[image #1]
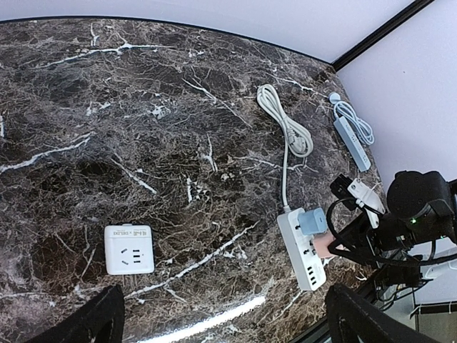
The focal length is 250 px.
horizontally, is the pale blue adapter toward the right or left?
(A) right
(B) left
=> A
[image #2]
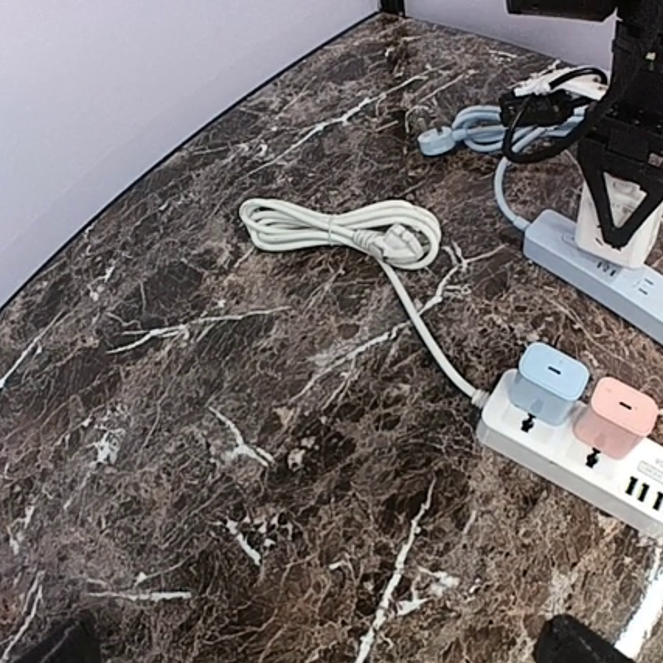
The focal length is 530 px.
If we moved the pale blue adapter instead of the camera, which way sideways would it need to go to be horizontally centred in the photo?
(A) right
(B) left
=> B
